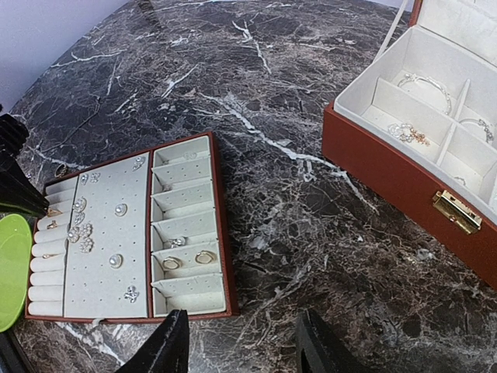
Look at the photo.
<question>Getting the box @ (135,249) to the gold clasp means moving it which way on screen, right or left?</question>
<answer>Right</answer>
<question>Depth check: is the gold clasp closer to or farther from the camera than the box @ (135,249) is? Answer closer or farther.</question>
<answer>Closer</answer>
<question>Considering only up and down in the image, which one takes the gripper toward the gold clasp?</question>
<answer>Up</answer>
